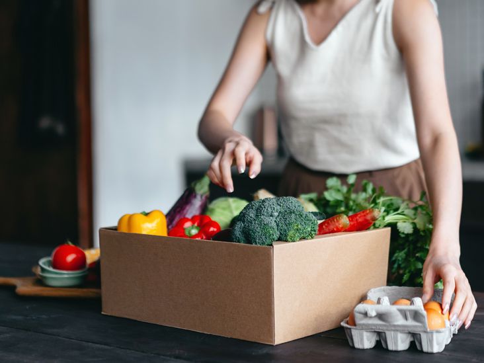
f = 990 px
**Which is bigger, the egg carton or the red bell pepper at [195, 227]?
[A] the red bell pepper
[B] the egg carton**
B

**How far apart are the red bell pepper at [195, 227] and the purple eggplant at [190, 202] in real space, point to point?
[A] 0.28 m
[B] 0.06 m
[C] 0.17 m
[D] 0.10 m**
C

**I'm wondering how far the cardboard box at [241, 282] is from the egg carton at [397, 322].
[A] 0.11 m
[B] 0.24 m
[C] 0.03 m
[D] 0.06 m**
B

